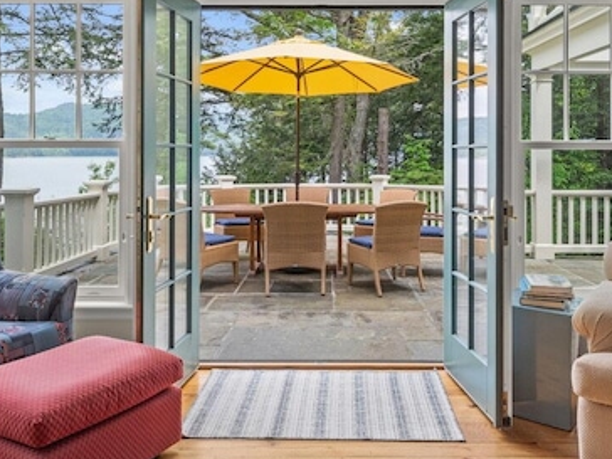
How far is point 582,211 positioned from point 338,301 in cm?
220

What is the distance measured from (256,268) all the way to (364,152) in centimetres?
440

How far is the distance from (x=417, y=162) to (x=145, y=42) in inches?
316

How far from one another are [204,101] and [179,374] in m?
8.38

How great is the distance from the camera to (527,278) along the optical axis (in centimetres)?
308

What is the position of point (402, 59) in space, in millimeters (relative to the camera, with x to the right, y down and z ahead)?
(1602, -2805, 10381)

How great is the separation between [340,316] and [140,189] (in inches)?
93.1

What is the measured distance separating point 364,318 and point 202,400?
1.92 meters

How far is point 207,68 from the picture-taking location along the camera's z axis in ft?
18.5

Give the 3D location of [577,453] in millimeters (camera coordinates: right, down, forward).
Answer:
(1120, 921, 2586)

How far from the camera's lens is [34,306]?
2927 mm

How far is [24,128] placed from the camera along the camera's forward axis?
3.78 meters

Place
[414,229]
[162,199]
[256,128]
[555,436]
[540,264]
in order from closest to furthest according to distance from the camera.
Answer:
[555,436]
[162,199]
[540,264]
[414,229]
[256,128]

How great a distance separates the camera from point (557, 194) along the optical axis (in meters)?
5.35

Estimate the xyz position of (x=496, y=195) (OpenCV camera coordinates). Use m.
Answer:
(0.84, -0.15, 2.77)

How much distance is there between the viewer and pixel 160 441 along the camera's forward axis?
2485mm

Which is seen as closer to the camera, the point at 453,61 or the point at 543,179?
the point at 453,61

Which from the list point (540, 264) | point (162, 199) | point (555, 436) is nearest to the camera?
point (555, 436)

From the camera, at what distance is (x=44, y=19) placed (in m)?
3.73

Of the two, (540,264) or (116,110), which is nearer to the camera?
(116,110)

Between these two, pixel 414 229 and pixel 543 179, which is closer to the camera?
pixel 543 179

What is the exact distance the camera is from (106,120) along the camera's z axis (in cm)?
375

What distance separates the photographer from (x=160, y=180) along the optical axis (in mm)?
3295
